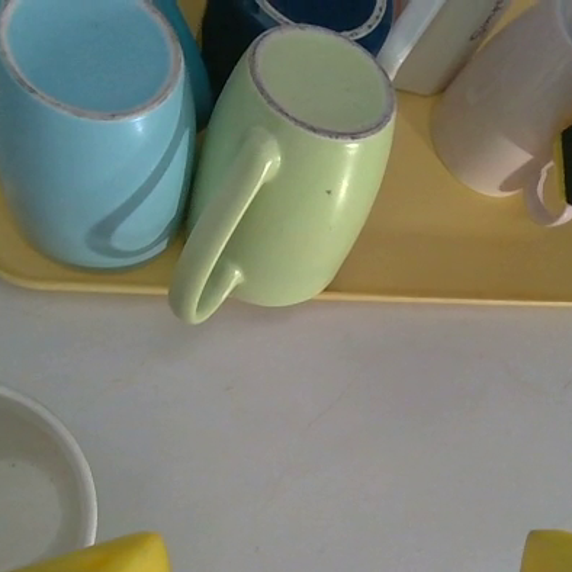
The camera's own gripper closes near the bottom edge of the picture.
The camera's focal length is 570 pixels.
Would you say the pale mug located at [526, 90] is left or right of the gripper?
Right, as far as I can tell.
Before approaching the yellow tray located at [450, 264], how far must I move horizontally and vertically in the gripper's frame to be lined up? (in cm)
It's 6.5 centimeters right and 3.2 centimeters down in the gripper's frame.
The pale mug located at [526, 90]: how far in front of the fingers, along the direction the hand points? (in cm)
25.3 centimeters from the fingertips.
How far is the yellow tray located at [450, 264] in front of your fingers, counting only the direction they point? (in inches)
Around 10.3 inches to go.
